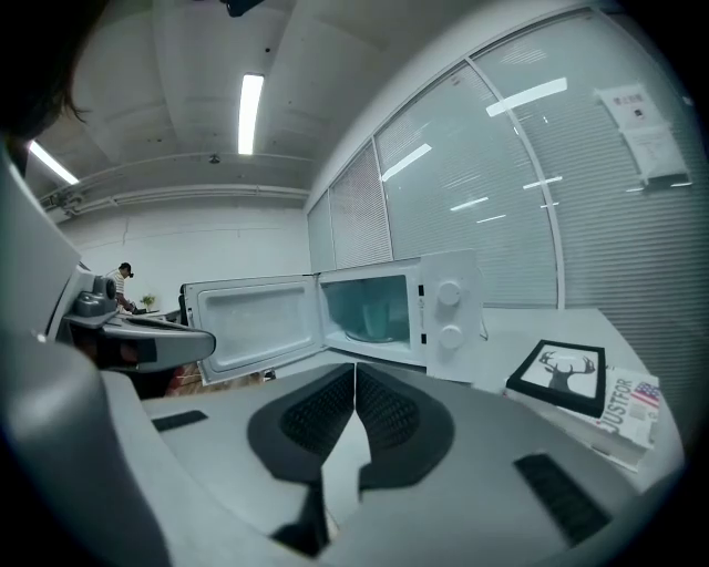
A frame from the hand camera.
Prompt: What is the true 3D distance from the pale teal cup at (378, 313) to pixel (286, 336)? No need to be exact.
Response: 10 inches

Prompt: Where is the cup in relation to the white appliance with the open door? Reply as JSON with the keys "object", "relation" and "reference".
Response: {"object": "cup", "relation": "in", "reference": "microwave"}

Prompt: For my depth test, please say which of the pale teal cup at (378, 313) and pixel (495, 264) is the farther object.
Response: pixel (495, 264)

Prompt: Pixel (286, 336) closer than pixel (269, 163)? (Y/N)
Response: Y

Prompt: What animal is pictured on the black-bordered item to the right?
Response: It shows a deer with antlers.

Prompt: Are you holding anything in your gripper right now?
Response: No, the gripper's jaws don't appear to be holding anything.

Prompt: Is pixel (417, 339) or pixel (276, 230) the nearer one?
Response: pixel (417, 339)

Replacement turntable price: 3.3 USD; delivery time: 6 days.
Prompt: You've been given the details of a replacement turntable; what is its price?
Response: The replacement turntable costs 3.3 USD.

